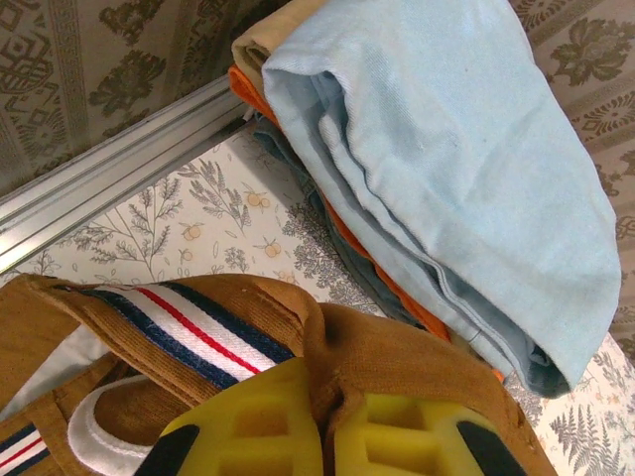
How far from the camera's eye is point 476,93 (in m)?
0.322

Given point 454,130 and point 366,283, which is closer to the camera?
point 454,130

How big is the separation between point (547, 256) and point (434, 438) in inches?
12.31

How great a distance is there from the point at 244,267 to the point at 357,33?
193 mm

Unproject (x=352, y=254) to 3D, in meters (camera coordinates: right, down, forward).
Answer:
(0.029, 0.014, 0.350)

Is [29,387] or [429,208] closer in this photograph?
[29,387]

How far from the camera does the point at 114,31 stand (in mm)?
233

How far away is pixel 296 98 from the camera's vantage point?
0.251 m

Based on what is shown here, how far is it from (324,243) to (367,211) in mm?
83

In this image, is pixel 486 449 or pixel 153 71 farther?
pixel 153 71

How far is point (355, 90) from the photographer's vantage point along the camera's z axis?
234 millimetres

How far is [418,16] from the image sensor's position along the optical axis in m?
0.280

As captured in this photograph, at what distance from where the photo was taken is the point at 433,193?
0.988 ft

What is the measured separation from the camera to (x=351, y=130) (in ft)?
0.827

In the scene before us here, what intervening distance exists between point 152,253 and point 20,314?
0.089 m

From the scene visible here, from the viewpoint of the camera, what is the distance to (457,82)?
1.022 ft

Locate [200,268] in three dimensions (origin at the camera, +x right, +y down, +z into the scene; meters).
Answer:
(-0.095, 0.023, 0.305)

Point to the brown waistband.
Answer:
(416, 347)
